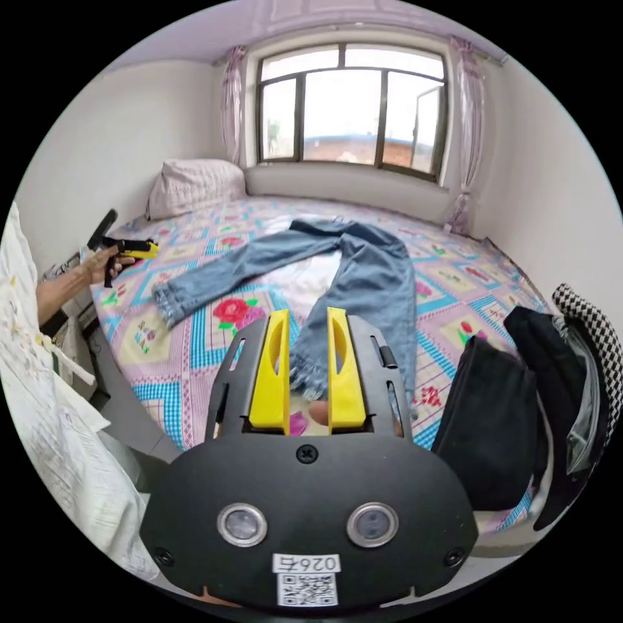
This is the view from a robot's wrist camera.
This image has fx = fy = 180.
The 3D distance between point (x=182, y=179) and point (x=442, y=350) comes to 212.7 cm.
The estimated depth of point (x=348, y=154) from the camera is 139.9 cm.
The real-world distance between point (x=399, y=339) and point (x=348, y=154) is approximately 198.0 cm.
Point (x=465, y=371) lies at roughly 24.8 cm from the camera.
From the lens, point (x=442, y=350) is about 32.6 cm away.
